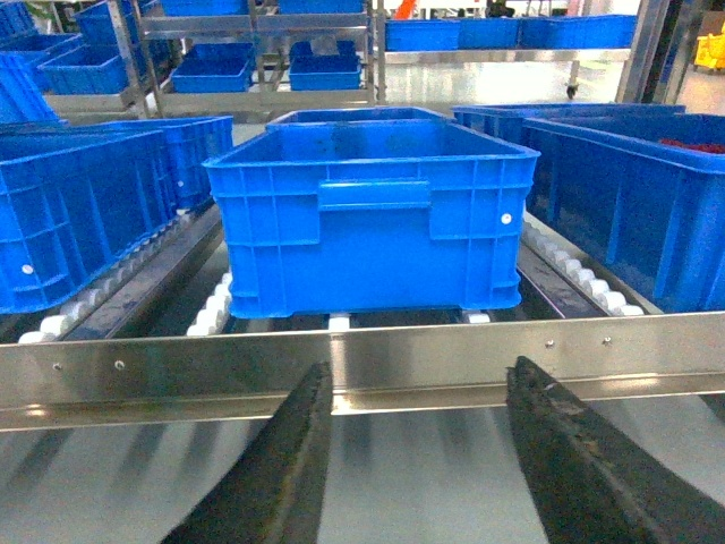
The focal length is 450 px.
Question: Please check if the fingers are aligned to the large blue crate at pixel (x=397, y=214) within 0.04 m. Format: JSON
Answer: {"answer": false}

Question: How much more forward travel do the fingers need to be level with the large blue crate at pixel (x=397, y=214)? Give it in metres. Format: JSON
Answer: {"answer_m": 0.330}

